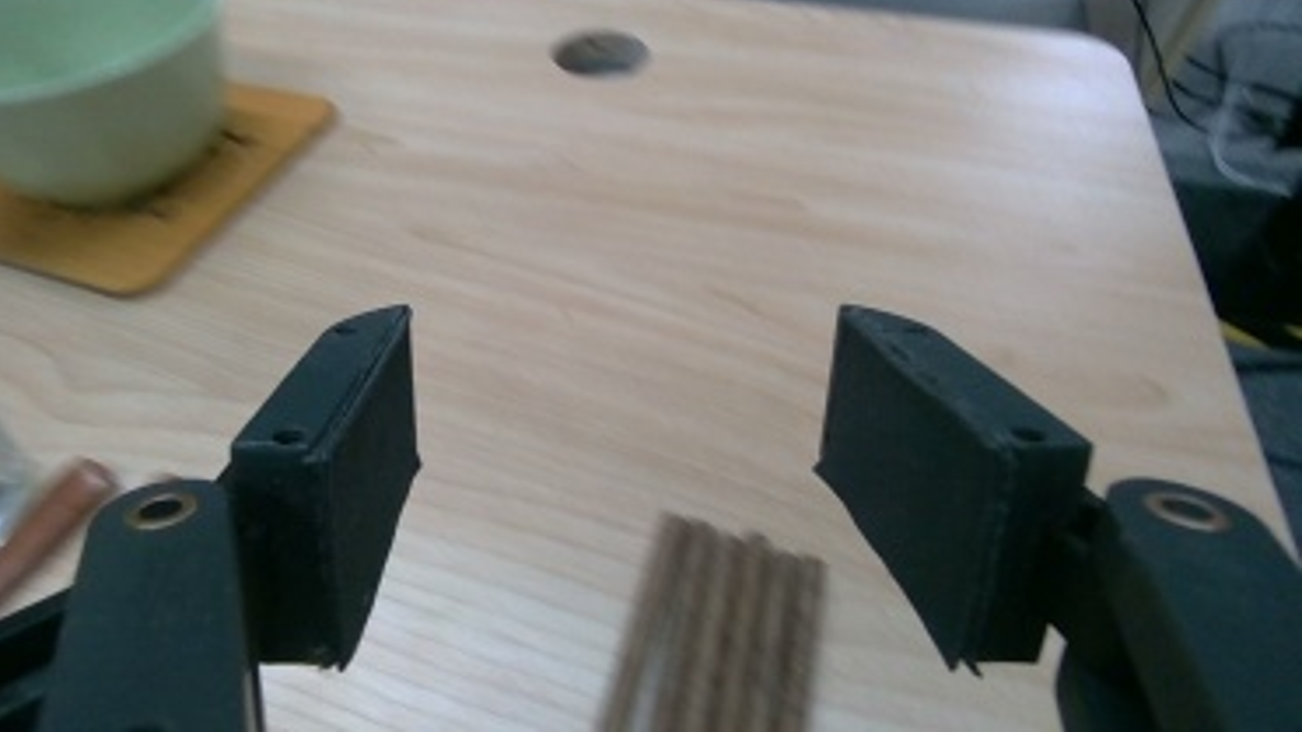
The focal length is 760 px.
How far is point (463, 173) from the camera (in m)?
0.324
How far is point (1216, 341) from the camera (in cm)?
24.4
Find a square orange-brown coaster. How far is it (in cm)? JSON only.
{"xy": [166, 236], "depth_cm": 29.6}
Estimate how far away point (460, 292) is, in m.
0.273
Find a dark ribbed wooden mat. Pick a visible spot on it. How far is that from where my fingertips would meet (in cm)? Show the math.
Where the fingertips would meet: pixel (617, 355), depth ~ 11.2 cm
Dark ribbed wooden mat: pixel (726, 628), depth ~ 18.1 cm
Ahead = object depth - fingertip depth = 18.1 - 11.2 = 6.9 cm
Right of the fingertips ~ 3.2 cm
Down from the fingertips ~ 7.0 cm
Straight-line distance = sqrt(ahead**2 + right**2 + down**2) = sqrt(6.9**2 + 3.2**2 + 7.0**2) = 10.3 cm
